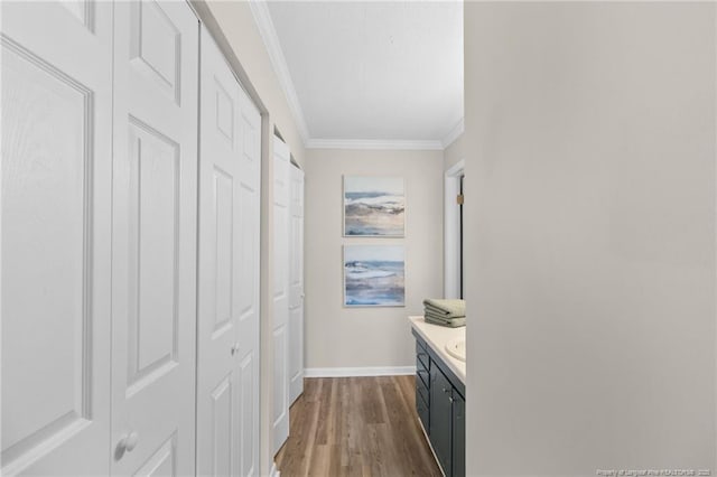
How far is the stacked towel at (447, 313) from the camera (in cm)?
293.0
